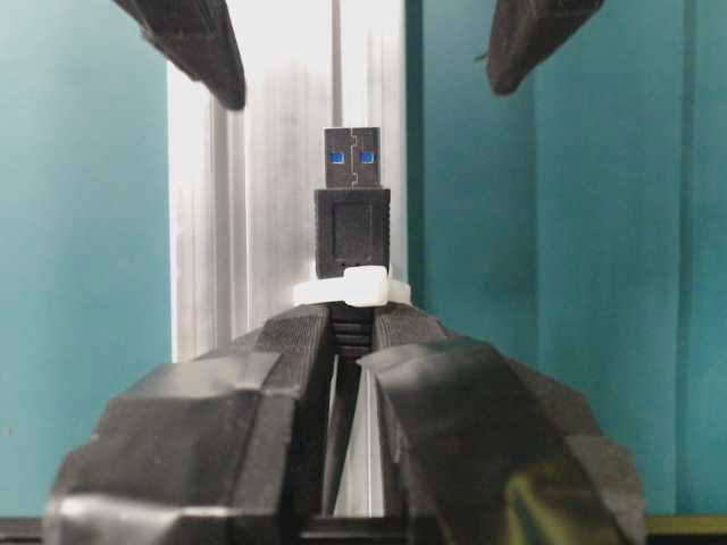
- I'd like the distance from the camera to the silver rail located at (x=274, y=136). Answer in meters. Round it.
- 0.21 meters.
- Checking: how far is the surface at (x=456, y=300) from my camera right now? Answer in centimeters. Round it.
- 22 centimeters.
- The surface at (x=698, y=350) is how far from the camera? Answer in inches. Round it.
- 9 inches.
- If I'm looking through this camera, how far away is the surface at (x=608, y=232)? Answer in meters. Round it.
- 0.22 meters.
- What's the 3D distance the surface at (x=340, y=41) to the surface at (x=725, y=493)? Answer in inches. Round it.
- 7 inches.
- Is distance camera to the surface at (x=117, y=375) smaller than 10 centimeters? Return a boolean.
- False
